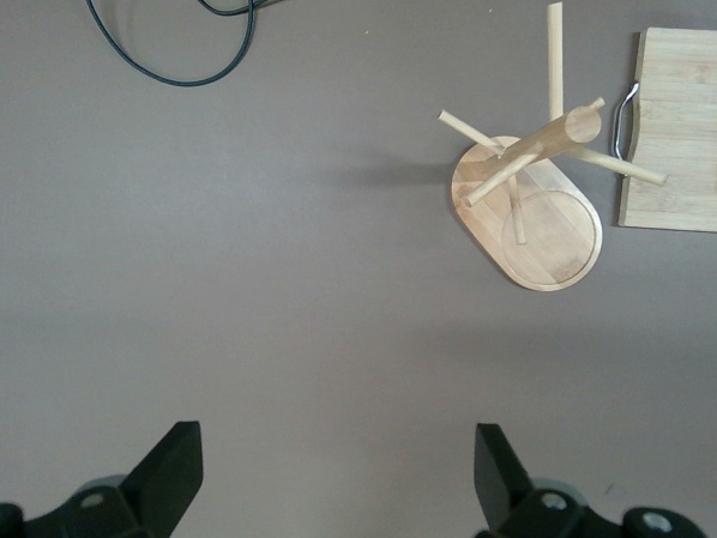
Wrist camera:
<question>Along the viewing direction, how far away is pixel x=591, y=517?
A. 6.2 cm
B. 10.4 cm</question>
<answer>B. 10.4 cm</answer>
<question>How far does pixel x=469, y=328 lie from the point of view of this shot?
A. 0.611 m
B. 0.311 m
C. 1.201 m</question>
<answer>A. 0.611 m</answer>
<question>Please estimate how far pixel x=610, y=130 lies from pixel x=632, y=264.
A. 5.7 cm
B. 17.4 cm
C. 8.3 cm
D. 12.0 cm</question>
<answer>B. 17.4 cm</answer>
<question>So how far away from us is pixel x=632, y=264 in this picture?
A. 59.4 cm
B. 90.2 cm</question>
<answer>A. 59.4 cm</answer>
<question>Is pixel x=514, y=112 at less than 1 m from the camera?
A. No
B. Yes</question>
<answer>B. Yes</answer>
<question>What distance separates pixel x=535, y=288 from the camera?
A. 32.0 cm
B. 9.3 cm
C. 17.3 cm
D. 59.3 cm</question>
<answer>D. 59.3 cm</answer>
